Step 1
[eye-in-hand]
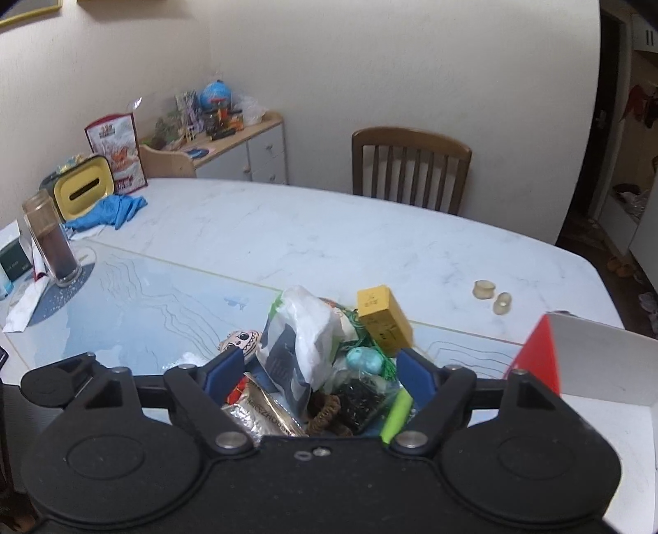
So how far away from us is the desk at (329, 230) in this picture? The desk at (329, 230) is at a depth of 51.9 centimetres.
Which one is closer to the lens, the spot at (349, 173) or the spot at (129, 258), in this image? Between the spot at (349, 173) and the spot at (129, 258), the one that comes first in depth is the spot at (129, 258).
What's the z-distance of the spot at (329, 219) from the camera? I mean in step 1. Looking through the camera, the spot at (329, 219) is about 54.8 centimetres away.
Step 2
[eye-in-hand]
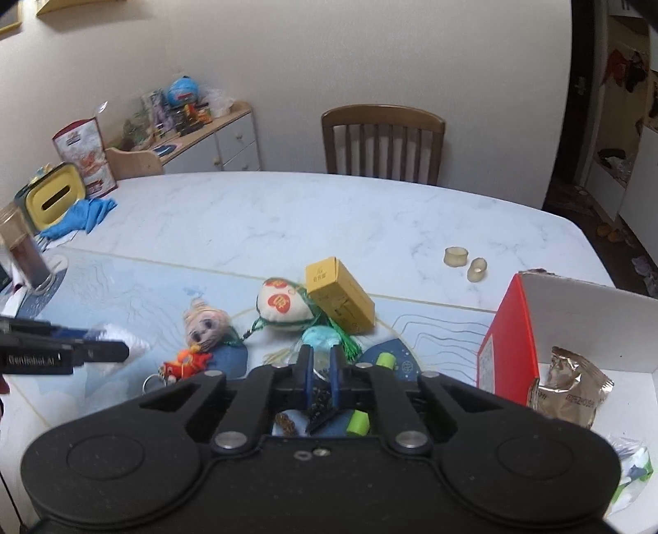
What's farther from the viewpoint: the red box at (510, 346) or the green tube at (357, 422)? Comparing how far the red box at (510, 346) and the green tube at (357, 422) are from the camera, the farther is the green tube.
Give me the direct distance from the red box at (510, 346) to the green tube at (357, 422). The actual distance between the red box at (510, 346) and the green tube at (357, 422) is close to 13.2 centimetres.
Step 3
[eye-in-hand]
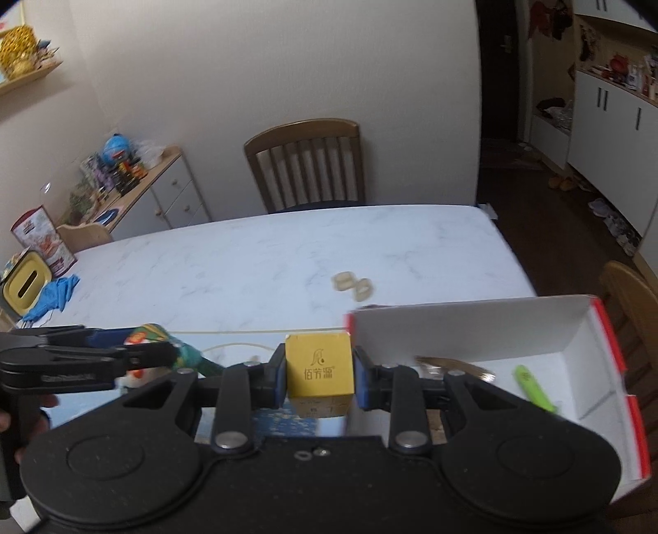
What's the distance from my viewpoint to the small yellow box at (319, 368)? The small yellow box at (319, 368) is at a depth of 11.8 centimetres.
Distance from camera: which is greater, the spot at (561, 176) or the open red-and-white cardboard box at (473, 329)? Between the open red-and-white cardboard box at (473, 329) and the spot at (561, 176), the one that lies farther from the camera is the spot at (561, 176).
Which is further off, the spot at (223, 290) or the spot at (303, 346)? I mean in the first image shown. Measured from the camera, the farther of the spot at (223, 290) and the spot at (303, 346) is the spot at (223, 290).
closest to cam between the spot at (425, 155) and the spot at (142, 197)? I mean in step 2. Measured from the camera, the closer of the spot at (425, 155) and the spot at (142, 197) is the spot at (142, 197).
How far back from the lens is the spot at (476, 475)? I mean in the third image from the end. The camera sees the spot at (476, 475) at a depth of 4.2 centimetres.
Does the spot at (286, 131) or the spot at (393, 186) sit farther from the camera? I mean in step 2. Comparing the spot at (393, 186) and the spot at (286, 131), the more distant object is the spot at (286, 131).
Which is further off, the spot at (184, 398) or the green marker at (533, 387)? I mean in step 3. Checking the spot at (184, 398) against the green marker at (533, 387), the farther from the camera turns out to be the green marker at (533, 387).
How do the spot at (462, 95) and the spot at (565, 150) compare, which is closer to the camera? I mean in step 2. For the spot at (462, 95) versus the spot at (565, 150), closer to the camera is the spot at (462, 95).
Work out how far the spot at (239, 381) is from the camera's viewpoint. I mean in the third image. From the lens, the spot at (239, 381) is about 8.4 centimetres away.
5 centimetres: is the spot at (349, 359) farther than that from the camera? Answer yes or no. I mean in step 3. yes
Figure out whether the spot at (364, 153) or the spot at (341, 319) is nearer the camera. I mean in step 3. Of the spot at (341, 319) and the spot at (364, 153), the camera is closer to the spot at (341, 319).
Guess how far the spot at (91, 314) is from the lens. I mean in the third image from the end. The distance from the camera to the spot at (91, 314) is 37.2 centimetres.
